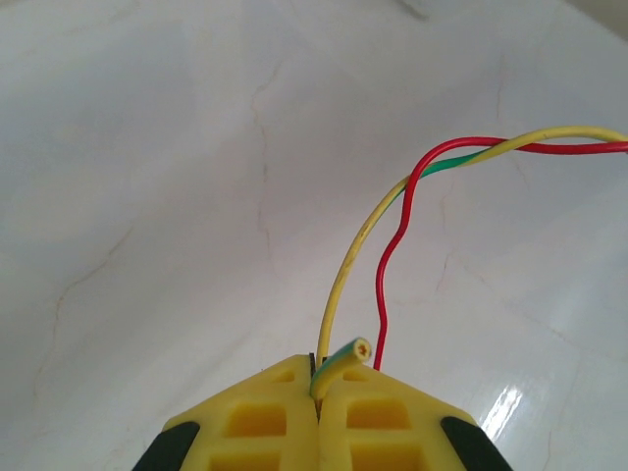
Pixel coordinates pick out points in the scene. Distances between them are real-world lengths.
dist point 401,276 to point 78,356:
0.25 m.
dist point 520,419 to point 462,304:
0.09 m.
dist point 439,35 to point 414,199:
0.24 m.
